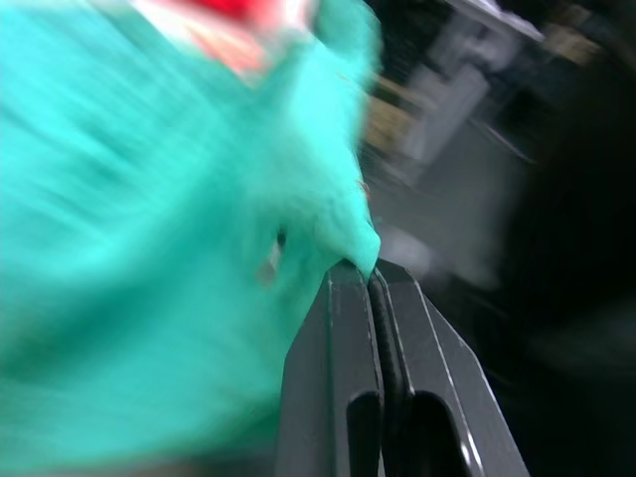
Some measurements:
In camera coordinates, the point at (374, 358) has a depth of 6.3 cm.
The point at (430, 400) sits 5.8 cm from the camera.
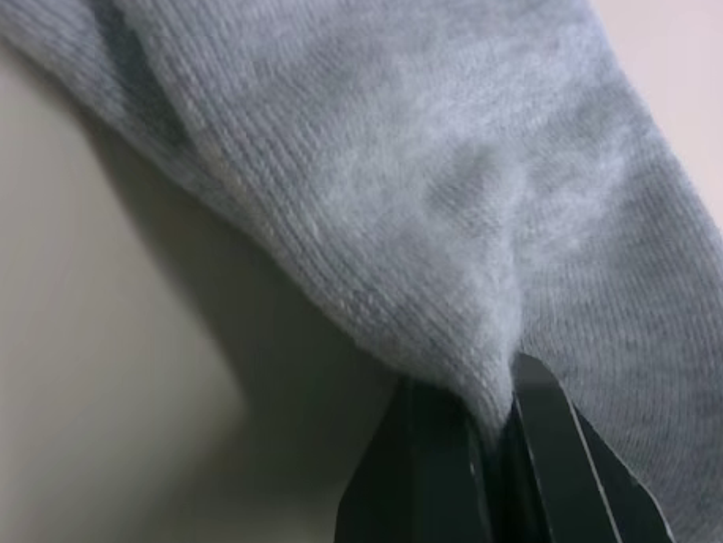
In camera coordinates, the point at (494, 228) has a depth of 8.6 cm.
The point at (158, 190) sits 7.5 cm from the camera.
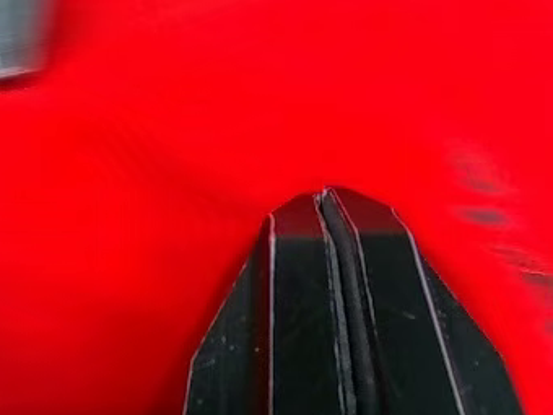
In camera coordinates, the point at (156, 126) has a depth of 10.2 cm.
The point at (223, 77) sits 10.8 cm from the camera.
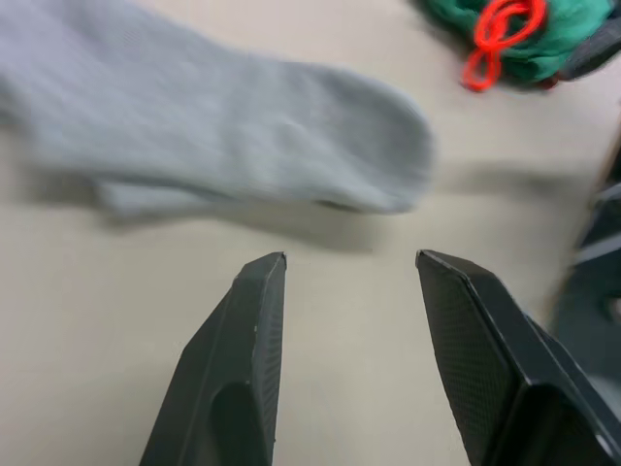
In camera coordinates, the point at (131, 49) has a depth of 17.4 cm.
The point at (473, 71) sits 28.7 cm from the camera.
